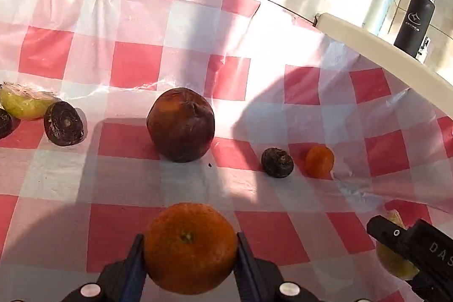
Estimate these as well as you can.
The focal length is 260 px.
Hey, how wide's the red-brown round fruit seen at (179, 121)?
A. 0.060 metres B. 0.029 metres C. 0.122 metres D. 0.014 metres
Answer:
A
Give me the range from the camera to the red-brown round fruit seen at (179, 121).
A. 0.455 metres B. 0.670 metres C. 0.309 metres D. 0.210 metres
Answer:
D
